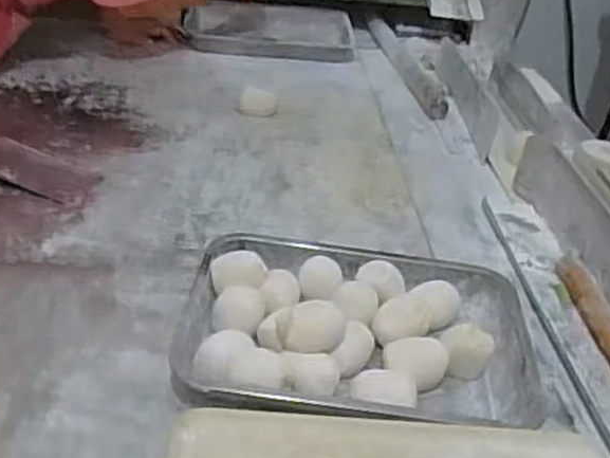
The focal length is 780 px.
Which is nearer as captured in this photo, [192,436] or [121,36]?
[192,436]

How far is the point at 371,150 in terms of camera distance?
4.210 feet

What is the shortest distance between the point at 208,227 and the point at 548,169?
0.487 m

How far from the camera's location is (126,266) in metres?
0.921

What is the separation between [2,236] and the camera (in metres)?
0.945

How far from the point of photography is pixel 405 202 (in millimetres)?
1140

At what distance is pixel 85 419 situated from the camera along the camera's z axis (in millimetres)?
711

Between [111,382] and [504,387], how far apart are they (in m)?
0.395

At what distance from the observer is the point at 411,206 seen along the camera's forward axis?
3.723ft

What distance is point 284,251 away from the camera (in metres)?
0.926

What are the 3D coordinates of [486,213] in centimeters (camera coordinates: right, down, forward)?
(26.3, -2.3, 113.7)

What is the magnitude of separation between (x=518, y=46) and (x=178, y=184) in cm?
150.4

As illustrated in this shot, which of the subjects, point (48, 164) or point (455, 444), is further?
point (48, 164)

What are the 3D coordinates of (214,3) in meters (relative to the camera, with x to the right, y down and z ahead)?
(-0.207, -0.512, 1.764)

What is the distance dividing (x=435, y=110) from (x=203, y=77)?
0.433 meters

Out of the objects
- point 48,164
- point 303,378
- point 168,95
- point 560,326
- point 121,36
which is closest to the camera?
point 303,378

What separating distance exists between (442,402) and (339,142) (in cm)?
60.6

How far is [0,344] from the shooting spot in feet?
2.543

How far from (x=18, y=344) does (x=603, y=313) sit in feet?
2.134

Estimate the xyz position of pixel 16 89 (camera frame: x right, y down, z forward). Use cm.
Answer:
(-50.1, -24.2, 134.1)

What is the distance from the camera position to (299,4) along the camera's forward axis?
1.810 metres

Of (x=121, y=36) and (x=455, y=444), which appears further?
(x=121, y=36)

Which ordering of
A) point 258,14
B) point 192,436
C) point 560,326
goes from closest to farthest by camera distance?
point 192,436, point 560,326, point 258,14
